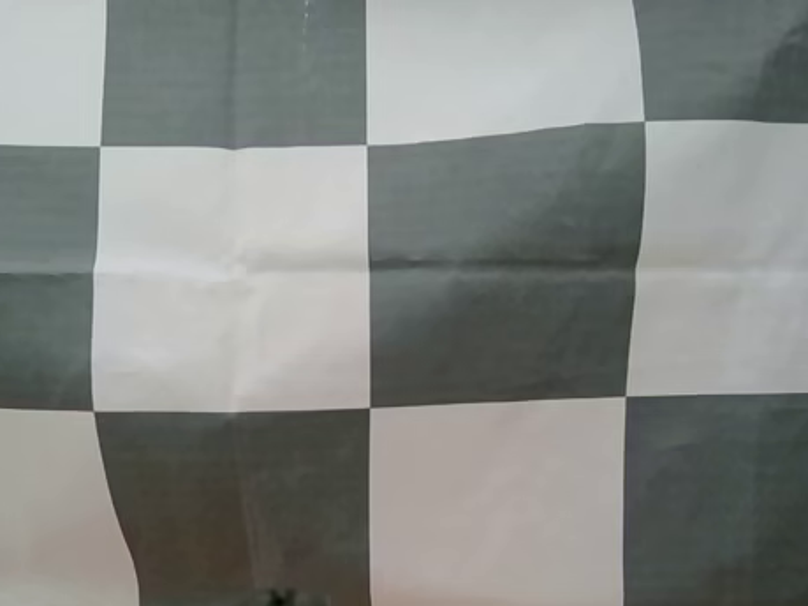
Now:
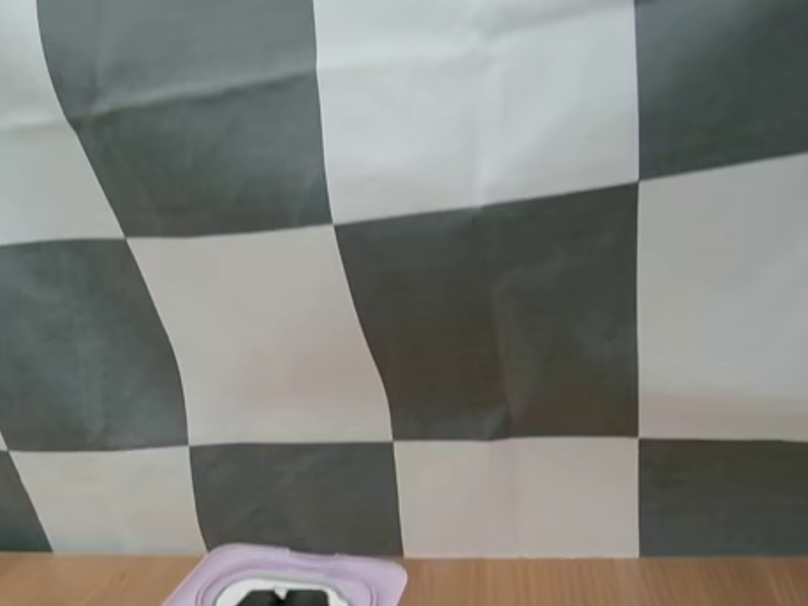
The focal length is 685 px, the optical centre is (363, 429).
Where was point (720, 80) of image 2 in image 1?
[434, 338]
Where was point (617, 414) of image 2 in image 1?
out of view
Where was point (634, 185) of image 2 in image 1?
[366, 411]
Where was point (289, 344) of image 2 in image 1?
[37, 519]
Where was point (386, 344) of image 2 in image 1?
[138, 527]
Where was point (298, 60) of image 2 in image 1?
[77, 259]
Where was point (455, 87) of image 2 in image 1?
[219, 308]
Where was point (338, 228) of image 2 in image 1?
[99, 415]
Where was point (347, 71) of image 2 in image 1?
[123, 277]
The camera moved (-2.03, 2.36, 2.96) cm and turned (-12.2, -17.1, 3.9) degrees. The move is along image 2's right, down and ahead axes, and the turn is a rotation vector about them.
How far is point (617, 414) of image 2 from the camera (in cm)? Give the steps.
In image 1: out of view, so can't triangulate
Depth by eye ~ 39.5 cm
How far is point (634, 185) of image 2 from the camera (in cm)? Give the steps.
In image 1: (366, 411)
Lens distortion: small
Corrected for the turn = (366, 411) rotated by (12.2, 17.1, -3.9) degrees = (574, 249)
Shift in y = 249 - 185 = 64 px
Pixels from centre = 249 - 429 = -180 px
Depth = (focal length * move down - pixels from centre * move ahead) / shift = (685 * 2.36 - (-180) * 2.96) / 64 = (1616.6 - (-532.8)) / 64 = 2149.4 / 64 = 33.6 cm
